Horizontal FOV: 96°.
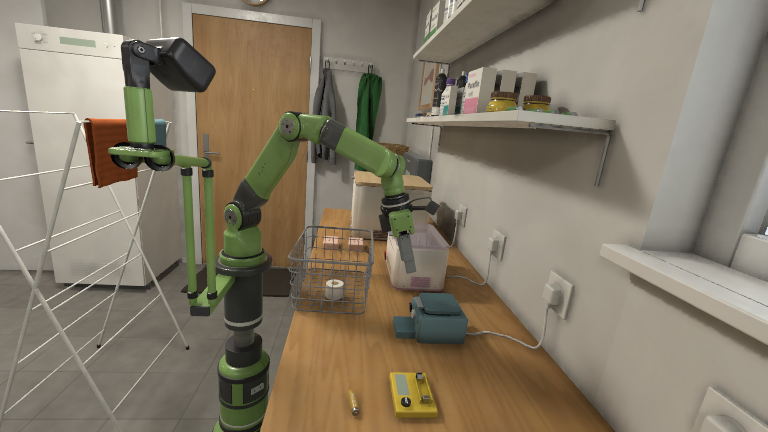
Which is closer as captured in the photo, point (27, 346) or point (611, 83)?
point (611, 83)

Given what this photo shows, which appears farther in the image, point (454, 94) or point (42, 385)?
point (42, 385)

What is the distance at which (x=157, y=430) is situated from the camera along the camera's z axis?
1.512m

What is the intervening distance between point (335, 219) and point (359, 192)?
38.8 centimetres

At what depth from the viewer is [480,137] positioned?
1351mm

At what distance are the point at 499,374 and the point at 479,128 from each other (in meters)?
0.935

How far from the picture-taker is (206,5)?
2.641 metres

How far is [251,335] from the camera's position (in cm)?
110.2

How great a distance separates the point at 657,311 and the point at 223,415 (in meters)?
1.211

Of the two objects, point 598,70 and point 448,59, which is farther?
point 448,59

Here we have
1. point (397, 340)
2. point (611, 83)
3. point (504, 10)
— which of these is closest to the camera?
point (611, 83)

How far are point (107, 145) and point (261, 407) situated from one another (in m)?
1.077

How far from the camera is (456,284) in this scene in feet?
3.808

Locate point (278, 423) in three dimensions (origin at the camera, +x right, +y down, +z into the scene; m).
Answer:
(-0.174, 0.341, 0.572)

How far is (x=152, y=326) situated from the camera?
7.265 ft

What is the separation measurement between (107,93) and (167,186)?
0.800 m

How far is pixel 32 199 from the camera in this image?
2.617 metres

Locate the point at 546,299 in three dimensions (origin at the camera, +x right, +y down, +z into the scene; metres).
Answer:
(0.374, 0.192, 0.800)

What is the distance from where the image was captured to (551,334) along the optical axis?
82.7 cm

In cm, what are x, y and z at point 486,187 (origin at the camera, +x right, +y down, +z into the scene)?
(37.2, -10.4, 126.2)

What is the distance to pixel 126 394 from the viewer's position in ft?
5.018

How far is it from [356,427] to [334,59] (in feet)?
9.221

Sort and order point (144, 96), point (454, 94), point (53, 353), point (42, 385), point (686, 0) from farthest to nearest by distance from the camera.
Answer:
1. point (53, 353)
2. point (42, 385)
3. point (454, 94)
4. point (686, 0)
5. point (144, 96)
